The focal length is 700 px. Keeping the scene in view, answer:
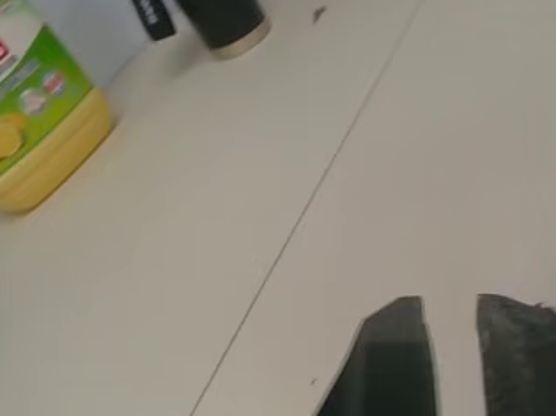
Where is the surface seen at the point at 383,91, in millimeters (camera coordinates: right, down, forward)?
(73, -81, 489)

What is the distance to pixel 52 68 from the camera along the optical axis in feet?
2.18

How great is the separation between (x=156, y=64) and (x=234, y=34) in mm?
144

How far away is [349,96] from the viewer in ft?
1.67

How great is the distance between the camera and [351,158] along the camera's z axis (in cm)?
44.1

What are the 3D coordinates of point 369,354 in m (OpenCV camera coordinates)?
(0.010, 0.017, 0.078)

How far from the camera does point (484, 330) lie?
8.8 centimetres

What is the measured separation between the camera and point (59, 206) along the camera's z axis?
0.63 meters

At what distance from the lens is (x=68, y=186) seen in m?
0.66

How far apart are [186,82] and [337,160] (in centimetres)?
31.1

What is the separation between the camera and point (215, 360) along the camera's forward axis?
359 mm

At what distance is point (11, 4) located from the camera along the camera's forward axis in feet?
2.11

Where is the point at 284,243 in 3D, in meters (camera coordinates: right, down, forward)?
(0.004, 0.021, 0.408)

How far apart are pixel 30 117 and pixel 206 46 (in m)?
0.18

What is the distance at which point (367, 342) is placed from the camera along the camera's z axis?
0.266ft
